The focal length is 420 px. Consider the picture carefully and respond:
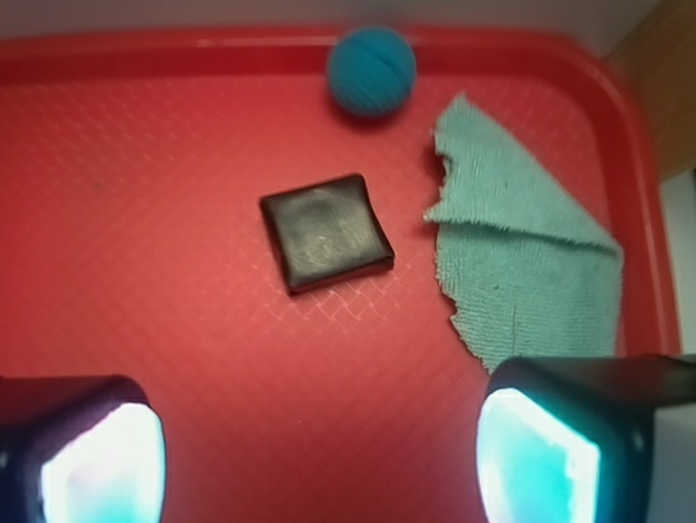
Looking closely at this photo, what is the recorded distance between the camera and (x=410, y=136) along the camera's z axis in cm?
21.5

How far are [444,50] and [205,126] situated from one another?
0.418 ft

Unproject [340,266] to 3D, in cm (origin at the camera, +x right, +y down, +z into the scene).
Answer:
(-0.3, 0.2, 18.1)

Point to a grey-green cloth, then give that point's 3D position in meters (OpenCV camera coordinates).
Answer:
[522,251], at (0.081, -0.005, 0.201)

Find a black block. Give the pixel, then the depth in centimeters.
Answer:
(325, 232), 18.2 centimeters

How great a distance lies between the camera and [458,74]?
0.726 feet

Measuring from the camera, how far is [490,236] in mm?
201

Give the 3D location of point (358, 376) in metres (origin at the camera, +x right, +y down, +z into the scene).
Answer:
(0.005, 0.052, 0.193)

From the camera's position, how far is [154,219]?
0.194 metres

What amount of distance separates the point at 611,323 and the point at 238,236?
179 mm

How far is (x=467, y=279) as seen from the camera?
0.199m

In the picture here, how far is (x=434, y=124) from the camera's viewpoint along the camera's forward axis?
217 millimetres

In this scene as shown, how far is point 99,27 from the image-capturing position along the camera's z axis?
19.6 centimetres

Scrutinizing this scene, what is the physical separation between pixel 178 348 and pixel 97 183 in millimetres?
92

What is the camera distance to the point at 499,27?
0.211 m

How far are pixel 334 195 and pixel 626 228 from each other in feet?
0.459

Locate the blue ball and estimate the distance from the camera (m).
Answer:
(372, 70), 0.191 m
